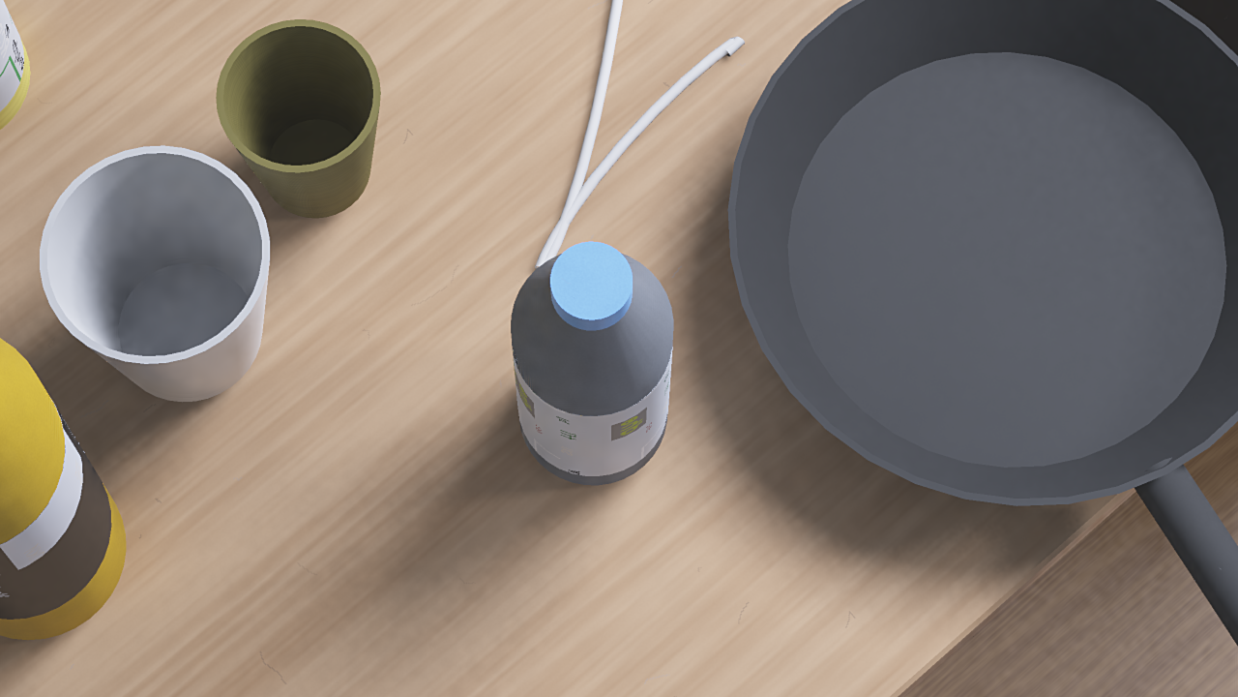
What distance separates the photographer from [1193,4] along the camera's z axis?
5.745ft

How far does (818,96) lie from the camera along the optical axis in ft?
4.267

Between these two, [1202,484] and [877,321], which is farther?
[1202,484]

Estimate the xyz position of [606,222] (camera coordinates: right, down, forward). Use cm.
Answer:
(-0.5, -5.4, 130.6)

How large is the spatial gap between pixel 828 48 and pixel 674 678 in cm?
27.2

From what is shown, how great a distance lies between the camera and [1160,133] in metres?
1.315

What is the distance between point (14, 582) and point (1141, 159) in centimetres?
50.7

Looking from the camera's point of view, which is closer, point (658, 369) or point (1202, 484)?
point (658, 369)

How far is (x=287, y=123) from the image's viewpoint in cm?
131.0

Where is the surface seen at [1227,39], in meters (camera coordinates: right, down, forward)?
(0.347, -0.176, 1.745)

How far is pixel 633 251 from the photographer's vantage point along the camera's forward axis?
1.302 m

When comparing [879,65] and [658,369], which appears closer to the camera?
[658,369]

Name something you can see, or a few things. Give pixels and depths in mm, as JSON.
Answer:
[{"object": "cup", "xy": [161, 269], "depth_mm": 1295}]

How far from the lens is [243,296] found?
1291 millimetres

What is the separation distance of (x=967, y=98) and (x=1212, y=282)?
131 mm

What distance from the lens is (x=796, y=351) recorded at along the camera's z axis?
1267mm

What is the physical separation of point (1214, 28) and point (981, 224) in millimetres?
502

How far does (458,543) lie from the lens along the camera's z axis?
126.4 cm
